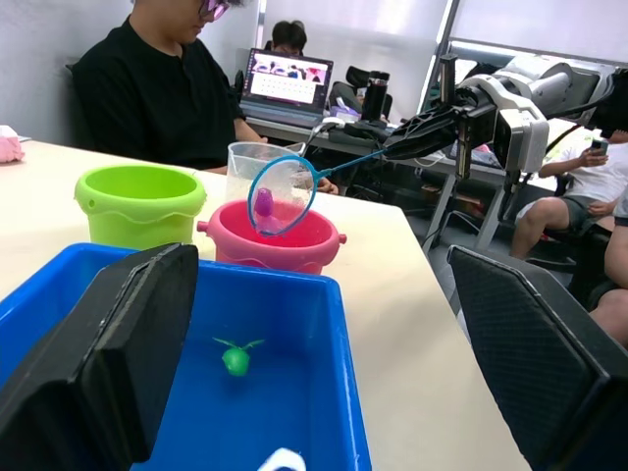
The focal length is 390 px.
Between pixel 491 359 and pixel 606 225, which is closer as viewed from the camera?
pixel 491 359

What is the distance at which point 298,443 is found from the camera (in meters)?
0.219

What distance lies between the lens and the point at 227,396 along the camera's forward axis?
0.240 metres

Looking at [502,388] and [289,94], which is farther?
[289,94]

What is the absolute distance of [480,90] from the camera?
0.324 m

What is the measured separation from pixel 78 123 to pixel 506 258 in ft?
3.328

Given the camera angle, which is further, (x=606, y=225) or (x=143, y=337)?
(x=606, y=225)

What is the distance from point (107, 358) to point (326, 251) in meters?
0.259

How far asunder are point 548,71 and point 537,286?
0.372 meters

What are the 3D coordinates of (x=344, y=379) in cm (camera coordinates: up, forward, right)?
(-7.3, 19.4, 1.6)

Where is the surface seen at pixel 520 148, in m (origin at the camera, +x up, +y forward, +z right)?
(0.064, 0.282, 0.154)

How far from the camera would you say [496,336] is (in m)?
0.075

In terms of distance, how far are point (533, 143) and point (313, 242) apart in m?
0.187

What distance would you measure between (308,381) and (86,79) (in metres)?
0.841

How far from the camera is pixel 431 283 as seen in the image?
457 millimetres

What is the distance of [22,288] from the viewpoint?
21.7 centimetres

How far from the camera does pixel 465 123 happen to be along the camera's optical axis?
30.7 centimetres

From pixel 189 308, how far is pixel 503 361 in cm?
7.0

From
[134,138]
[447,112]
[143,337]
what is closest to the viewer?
[143,337]

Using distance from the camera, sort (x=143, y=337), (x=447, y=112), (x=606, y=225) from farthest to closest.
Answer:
(x=606, y=225) → (x=447, y=112) → (x=143, y=337)

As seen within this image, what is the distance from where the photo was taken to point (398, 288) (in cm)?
43.2

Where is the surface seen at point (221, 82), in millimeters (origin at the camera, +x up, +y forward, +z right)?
(406, 1021, -243)

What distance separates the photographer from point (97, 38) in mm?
904
